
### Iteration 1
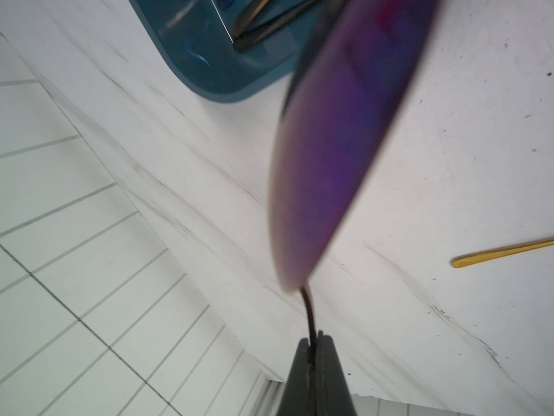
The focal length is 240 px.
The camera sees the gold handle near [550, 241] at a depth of 161 millimeters.

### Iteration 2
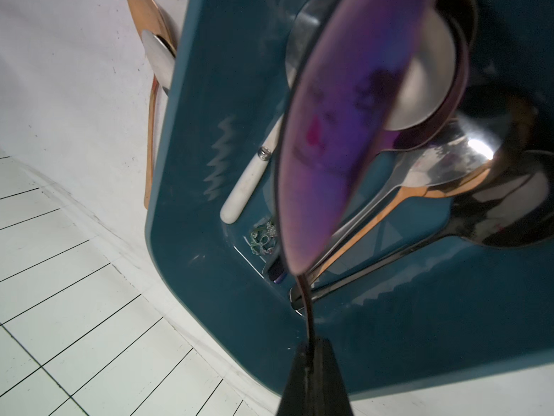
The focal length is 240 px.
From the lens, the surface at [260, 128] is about 131 millimeters away.
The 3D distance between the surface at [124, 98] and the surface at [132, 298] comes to 352 millimeters.
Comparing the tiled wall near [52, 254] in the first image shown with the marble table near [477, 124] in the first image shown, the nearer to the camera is the marble table.
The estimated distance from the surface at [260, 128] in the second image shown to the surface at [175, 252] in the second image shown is 92 millimeters.
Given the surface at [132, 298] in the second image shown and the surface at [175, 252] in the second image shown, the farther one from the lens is the surface at [132, 298] in the second image shown.
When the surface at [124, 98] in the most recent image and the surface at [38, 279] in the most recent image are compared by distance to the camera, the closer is the surface at [124, 98] in the most recent image.
